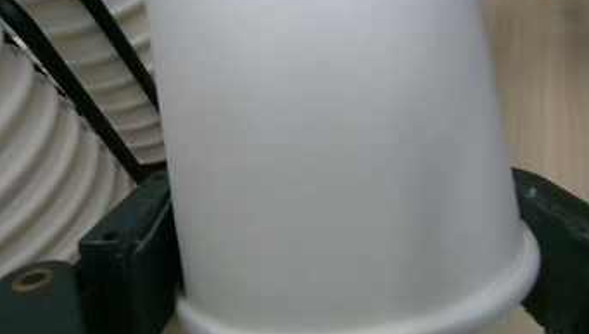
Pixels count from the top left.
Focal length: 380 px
**Which of the two, pixel (0, 85) or pixel (565, 255), is further from the camera? Use a full sentence.**
Checking pixel (0, 85) against pixel (565, 255), the farther from the camera turns out to be pixel (0, 85).

**checking depth order, pixel (7, 258) or pixel (182, 218) nearer the camera? Use a full sentence.**
From the camera's viewpoint, the closer of pixel (7, 258) and pixel (182, 218) is pixel (182, 218).

**Which is farther away in this picture, pixel (239, 258) or pixel (59, 128)? Use a full sentence.**
Checking pixel (239, 258) against pixel (59, 128), the farther from the camera turns out to be pixel (59, 128).

**Could you estimate how far pixel (565, 82) is from the camera? Tell me briefly.**
The camera depth at pixel (565, 82) is 21.3 cm.

**How far would I have to move to get from pixel (59, 128) to pixel (239, 258) in a straight line? Tell me briefly.**
The distance separating pixel (59, 128) and pixel (239, 258) is roughly 11.0 cm.

